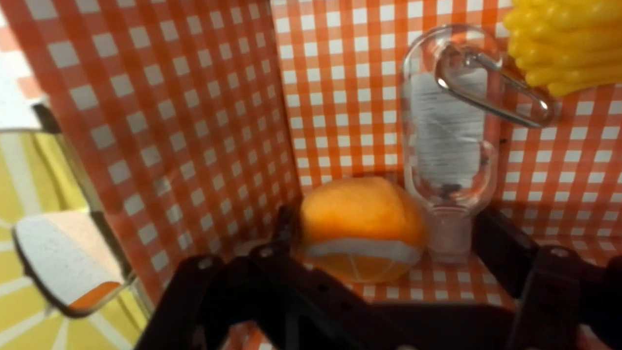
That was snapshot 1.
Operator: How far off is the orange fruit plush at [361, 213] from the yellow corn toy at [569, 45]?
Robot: 0.090 meters
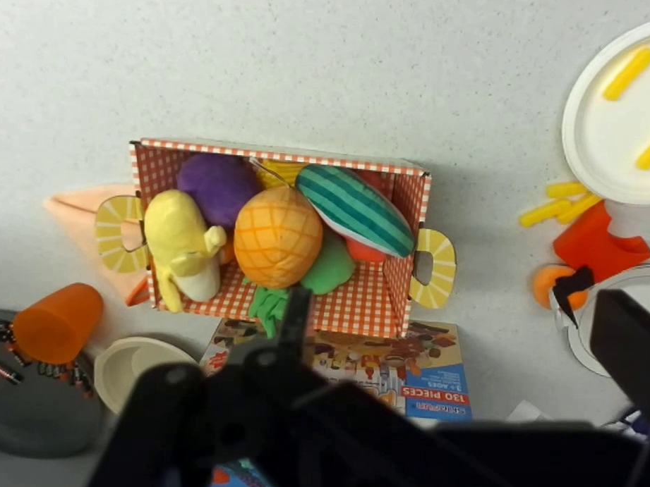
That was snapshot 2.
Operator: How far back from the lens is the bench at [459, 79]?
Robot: 0.498 meters
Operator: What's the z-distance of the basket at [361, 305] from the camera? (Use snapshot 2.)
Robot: 0.550 meters
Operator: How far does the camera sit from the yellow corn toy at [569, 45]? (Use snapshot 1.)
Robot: 0.110 meters
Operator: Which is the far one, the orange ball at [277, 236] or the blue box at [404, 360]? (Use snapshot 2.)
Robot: the blue box
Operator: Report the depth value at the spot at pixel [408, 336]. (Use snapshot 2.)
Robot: 0.596 meters
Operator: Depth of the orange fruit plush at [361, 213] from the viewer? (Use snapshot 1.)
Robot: 0.150 meters
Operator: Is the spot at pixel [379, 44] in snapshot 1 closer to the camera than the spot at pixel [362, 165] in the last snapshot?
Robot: yes
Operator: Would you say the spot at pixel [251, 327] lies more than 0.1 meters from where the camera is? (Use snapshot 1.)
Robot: yes
